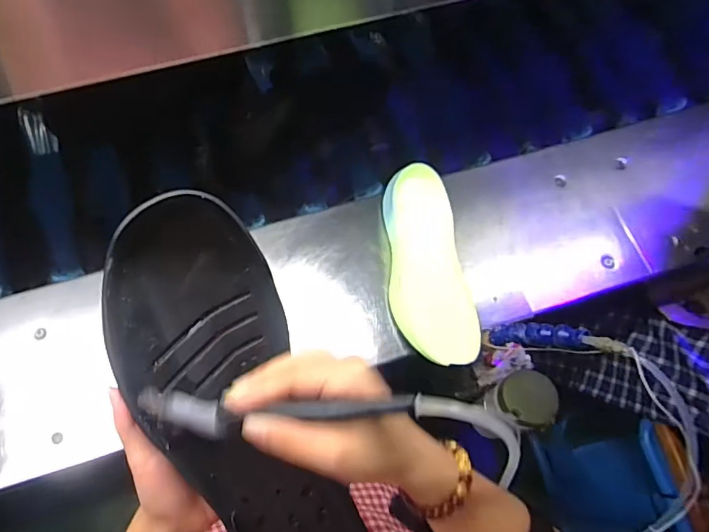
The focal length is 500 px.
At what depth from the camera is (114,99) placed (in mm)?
701

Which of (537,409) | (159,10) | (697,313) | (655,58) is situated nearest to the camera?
(159,10)

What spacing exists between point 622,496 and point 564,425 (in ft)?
0.560

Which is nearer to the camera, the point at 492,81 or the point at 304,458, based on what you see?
the point at 304,458

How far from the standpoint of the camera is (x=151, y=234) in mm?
296

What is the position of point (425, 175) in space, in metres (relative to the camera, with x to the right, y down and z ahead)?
(0.091, -0.120, 0.708)

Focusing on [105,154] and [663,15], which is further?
[663,15]

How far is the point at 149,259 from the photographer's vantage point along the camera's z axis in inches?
11.75

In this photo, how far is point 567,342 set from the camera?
572 mm

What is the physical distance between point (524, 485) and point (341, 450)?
1152 mm

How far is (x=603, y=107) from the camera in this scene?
0.981 m

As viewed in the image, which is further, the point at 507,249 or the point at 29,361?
the point at 507,249

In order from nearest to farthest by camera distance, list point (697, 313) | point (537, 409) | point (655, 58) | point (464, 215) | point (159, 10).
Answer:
point (159, 10) → point (537, 409) → point (464, 215) → point (697, 313) → point (655, 58)

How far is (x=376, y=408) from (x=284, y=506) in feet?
0.488

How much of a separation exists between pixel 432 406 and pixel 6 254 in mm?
706

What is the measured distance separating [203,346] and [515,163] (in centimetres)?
66.4

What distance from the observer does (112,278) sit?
0.933 ft

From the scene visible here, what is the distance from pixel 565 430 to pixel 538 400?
1.852 ft

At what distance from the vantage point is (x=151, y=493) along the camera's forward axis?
311mm

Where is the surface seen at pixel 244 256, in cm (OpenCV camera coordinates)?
(-7.5, -0.6, 32.6)

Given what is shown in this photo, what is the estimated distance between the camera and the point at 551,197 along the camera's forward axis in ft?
2.710

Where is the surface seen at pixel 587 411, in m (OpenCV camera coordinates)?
(0.478, 0.309, 1.093)

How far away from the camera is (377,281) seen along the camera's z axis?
0.704 metres
